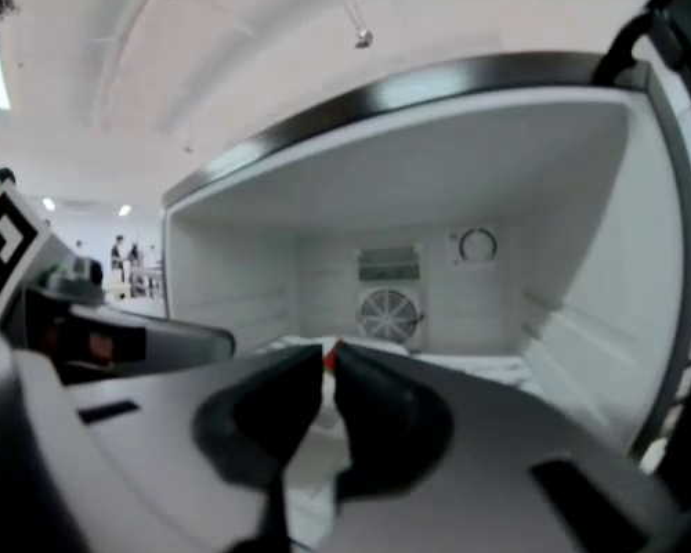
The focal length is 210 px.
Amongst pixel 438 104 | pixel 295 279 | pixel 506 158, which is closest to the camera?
pixel 438 104

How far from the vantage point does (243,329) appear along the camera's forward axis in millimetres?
277

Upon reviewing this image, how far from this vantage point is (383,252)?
0.295 metres

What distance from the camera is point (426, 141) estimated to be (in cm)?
8.3

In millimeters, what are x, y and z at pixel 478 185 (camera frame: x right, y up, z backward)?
(102, 64, -134)

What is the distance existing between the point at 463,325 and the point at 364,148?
259 millimetres

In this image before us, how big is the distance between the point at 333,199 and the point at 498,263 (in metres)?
0.217

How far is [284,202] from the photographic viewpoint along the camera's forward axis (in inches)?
6.60

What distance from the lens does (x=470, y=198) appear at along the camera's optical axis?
0.164 metres

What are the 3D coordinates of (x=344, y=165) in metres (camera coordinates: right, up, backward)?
(0.000, 0.062, -0.106)

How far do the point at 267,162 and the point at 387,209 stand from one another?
0.132 metres

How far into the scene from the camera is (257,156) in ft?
0.346

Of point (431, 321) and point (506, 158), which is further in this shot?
point (431, 321)

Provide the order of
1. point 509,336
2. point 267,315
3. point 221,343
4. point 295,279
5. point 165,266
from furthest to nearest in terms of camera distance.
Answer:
point 295,279 → point 267,315 → point 509,336 → point 165,266 → point 221,343

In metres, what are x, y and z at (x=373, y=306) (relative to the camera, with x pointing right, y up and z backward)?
(0.041, -0.043, -0.303)

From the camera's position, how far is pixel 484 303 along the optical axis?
0.811 ft

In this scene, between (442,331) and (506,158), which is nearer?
(506,158)

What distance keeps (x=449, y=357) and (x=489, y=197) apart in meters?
0.201

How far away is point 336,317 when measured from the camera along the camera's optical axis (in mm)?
340

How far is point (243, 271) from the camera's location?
272 mm

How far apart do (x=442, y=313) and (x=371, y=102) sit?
0.262m

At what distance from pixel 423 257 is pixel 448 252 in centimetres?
3.3

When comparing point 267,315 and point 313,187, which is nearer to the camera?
point 313,187
